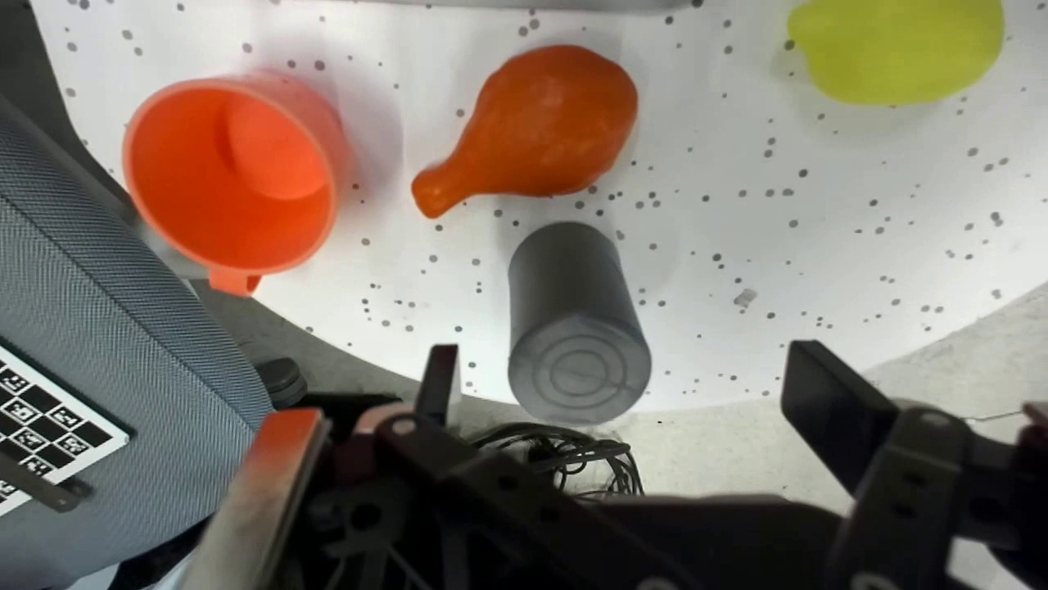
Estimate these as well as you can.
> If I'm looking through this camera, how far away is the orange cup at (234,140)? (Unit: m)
0.199 meters
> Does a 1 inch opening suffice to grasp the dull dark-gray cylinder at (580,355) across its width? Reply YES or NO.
NO
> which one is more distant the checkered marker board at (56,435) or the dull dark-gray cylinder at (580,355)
The checkered marker board
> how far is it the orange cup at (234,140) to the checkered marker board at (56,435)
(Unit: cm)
33.9 centimeters
